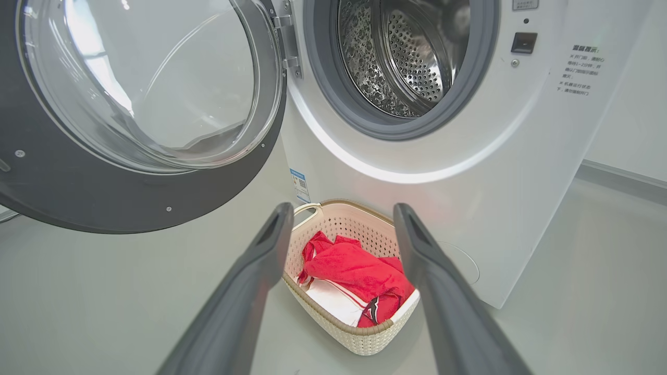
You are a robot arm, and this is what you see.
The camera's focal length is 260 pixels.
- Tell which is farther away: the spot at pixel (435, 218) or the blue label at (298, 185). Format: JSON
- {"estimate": "blue label at (298, 185)"}
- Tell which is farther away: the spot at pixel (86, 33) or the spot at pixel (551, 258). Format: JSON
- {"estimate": "spot at pixel (551, 258)"}
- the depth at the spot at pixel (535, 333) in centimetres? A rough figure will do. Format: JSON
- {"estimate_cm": 47}
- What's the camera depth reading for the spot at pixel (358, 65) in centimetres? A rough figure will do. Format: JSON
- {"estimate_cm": 47}
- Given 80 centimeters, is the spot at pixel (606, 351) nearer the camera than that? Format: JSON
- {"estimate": true}
